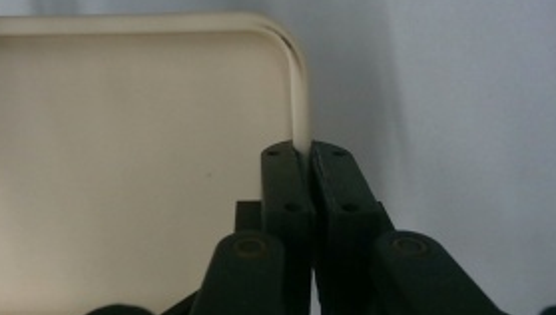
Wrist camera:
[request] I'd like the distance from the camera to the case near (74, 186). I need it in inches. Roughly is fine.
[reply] It's 5 in away.
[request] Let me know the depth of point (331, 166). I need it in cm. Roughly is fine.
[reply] Close to 9 cm.
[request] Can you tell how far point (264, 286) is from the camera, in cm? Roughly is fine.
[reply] Close to 6 cm.
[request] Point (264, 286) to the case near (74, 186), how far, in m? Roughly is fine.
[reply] Around 0.09 m.
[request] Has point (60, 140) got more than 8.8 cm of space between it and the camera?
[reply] Yes.
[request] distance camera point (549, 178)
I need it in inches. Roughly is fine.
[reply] 5 in, roughly.
